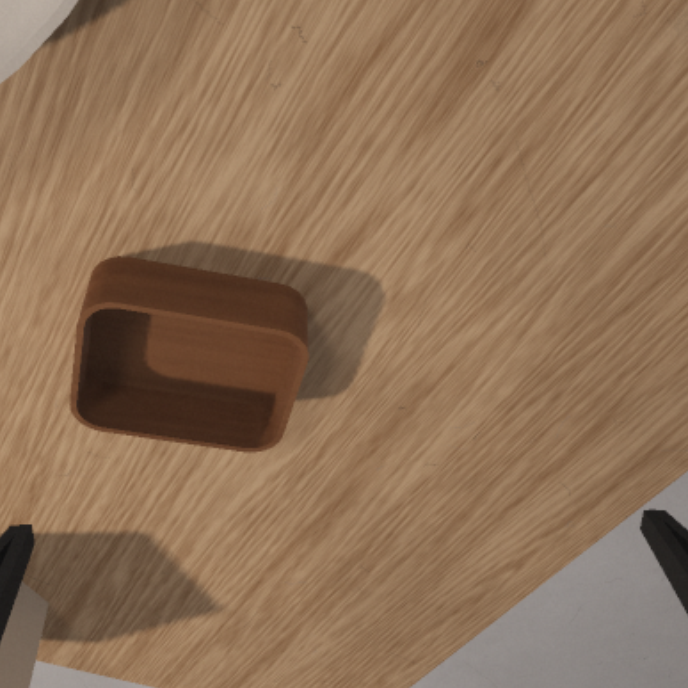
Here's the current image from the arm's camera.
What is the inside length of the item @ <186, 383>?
6.6 cm.
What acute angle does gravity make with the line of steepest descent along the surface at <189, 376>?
90°.
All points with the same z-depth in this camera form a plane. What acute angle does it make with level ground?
43°.
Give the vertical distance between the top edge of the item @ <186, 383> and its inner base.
2.0 cm.
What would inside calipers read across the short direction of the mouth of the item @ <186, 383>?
5.3 cm.
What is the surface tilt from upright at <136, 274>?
0°.
